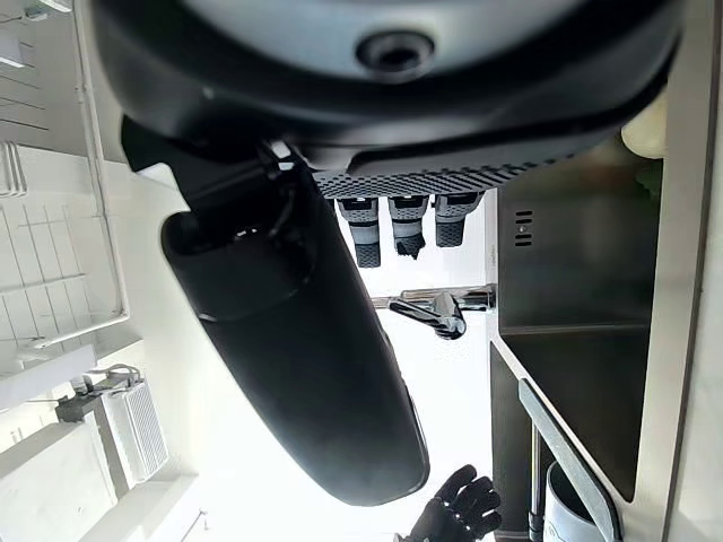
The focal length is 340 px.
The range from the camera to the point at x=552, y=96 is 4.7 cm.
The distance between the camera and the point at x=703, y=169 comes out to 11.1 cm.
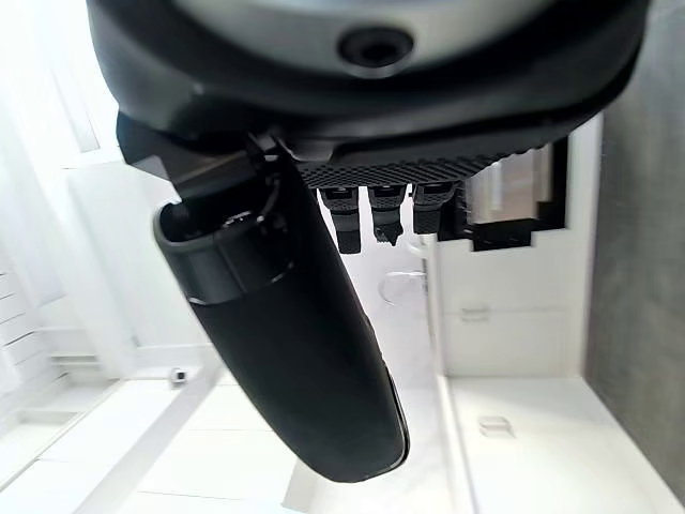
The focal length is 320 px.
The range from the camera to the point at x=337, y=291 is 6.9 cm.
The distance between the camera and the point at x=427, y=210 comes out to 16.6 cm.
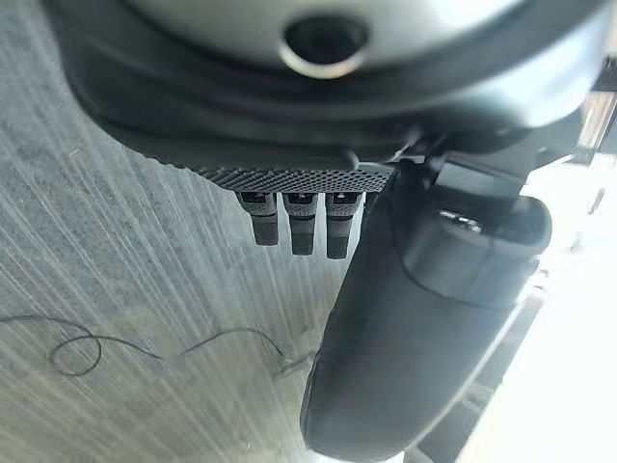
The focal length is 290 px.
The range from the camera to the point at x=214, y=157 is 6.4 cm.
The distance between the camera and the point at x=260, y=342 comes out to 111.2 cm.
